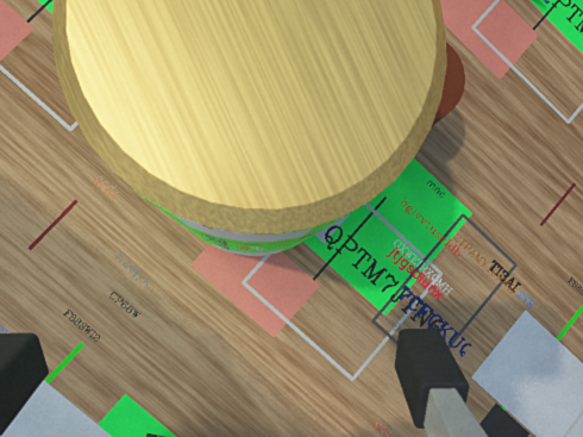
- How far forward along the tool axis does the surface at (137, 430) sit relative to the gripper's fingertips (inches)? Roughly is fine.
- 2 inches along the approach axis.
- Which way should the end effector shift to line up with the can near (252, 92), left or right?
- The can near (252, 92)? right.
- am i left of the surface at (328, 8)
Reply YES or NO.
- YES
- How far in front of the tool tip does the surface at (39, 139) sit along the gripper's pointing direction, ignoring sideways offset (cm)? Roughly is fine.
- Roughly 10 centimeters ahead of the tips.
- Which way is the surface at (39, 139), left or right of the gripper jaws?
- Easy: left.
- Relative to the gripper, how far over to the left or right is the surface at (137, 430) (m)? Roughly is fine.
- 0.05 meters to the left, roughly.
